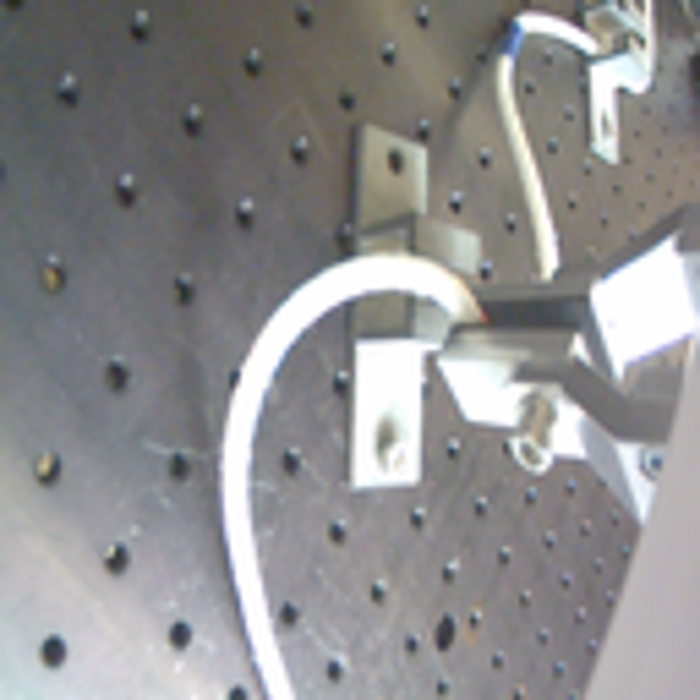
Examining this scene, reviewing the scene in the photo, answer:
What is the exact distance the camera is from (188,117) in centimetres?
14.9

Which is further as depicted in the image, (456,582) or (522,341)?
(456,582)

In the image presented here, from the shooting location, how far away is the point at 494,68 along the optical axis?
227mm

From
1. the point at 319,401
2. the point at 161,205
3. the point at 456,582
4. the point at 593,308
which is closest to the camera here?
the point at 593,308

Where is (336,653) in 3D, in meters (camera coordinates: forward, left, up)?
(0.173, 0.003, -0.073)

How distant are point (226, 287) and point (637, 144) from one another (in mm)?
281

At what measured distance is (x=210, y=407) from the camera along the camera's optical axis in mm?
150

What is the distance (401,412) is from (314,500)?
1.47 inches

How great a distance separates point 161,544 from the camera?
140mm

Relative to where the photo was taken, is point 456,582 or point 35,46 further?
point 456,582

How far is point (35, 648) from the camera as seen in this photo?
4.68 inches

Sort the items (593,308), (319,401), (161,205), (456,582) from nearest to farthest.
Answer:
(593,308), (161,205), (319,401), (456,582)

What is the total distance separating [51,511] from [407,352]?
0.375 feet

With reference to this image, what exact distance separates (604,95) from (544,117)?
68mm

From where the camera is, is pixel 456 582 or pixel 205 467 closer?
pixel 205 467

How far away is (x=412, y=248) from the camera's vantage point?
6.25 inches

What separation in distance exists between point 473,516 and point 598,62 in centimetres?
19.5

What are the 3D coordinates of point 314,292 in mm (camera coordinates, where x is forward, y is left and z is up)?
(130, 7, 10)

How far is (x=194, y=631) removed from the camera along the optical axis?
0.474 ft

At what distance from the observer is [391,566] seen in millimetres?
188

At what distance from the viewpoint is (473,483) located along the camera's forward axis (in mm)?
213

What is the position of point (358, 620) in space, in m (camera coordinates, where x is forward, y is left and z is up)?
(0.179, -0.004, -0.066)

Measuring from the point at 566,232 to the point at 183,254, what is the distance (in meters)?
0.187
